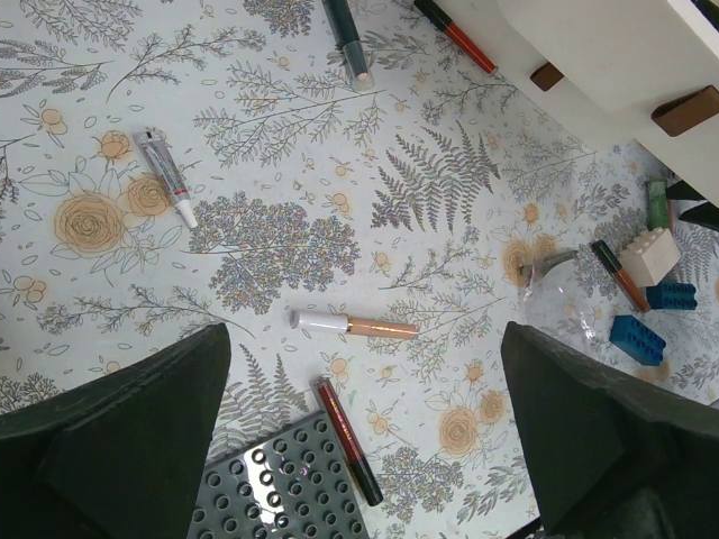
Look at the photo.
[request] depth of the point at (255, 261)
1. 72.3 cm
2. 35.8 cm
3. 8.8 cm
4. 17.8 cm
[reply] 2
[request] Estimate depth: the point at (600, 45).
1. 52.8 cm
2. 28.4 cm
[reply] 2
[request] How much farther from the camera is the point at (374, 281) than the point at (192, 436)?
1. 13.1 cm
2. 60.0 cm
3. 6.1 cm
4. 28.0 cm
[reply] 4
